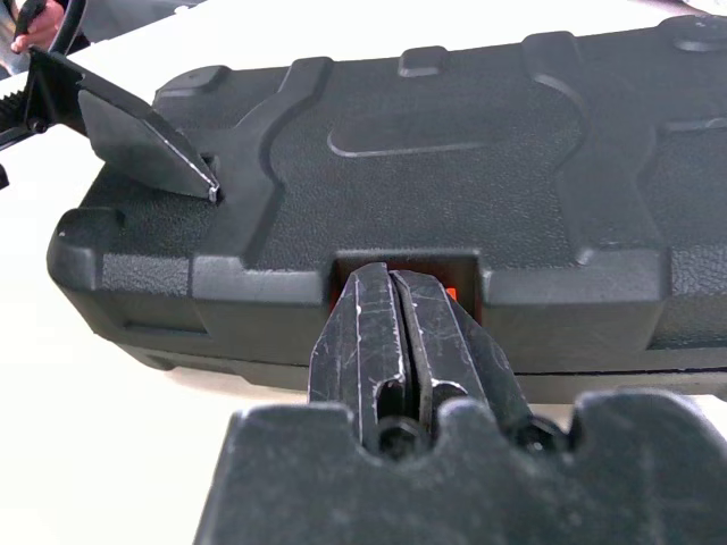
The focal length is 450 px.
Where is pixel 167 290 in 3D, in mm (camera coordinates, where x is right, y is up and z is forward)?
(-55, -5, 128)

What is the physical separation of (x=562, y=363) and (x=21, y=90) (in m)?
0.189

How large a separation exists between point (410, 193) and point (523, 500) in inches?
3.76

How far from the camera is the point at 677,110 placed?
0.137 metres

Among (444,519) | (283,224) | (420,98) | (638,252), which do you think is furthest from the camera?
(420,98)

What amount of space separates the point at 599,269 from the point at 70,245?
15.2 cm

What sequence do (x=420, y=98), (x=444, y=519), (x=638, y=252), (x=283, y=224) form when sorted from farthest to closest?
(x=420, y=98) > (x=283, y=224) > (x=638, y=252) > (x=444, y=519)

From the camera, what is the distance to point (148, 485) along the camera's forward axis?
14.0cm

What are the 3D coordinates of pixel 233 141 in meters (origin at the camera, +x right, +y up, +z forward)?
(-0.045, 0.048, 0.161)

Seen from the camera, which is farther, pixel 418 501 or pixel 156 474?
pixel 156 474

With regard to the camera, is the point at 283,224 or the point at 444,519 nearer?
the point at 444,519

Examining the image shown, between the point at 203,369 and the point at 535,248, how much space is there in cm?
11.9

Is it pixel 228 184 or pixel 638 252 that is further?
pixel 228 184

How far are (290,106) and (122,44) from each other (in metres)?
0.355

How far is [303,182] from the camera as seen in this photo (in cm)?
14.0

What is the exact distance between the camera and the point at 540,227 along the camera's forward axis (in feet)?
0.369

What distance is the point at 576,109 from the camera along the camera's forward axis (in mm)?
144

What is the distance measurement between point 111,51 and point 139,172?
350mm

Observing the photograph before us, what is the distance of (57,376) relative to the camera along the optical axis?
0.174 meters

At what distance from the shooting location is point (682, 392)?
117 millimetres

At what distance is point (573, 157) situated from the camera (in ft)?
0.420

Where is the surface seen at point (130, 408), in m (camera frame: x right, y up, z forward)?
(-0.082, -0.049, 0.160)

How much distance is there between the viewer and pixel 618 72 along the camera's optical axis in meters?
0.155
